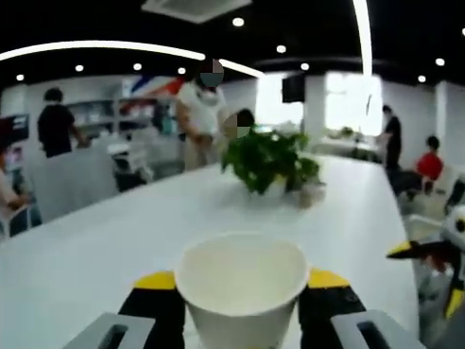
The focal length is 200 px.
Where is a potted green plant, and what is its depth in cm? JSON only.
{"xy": [272, 161], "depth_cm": 67.2}
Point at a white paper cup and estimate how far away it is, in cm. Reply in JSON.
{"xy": [243, 317], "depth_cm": 6.8}
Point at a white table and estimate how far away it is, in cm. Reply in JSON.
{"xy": [103, 255], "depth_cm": 45.5}
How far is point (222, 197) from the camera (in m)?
0.872
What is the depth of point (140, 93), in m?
4.444
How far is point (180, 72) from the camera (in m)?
5.311
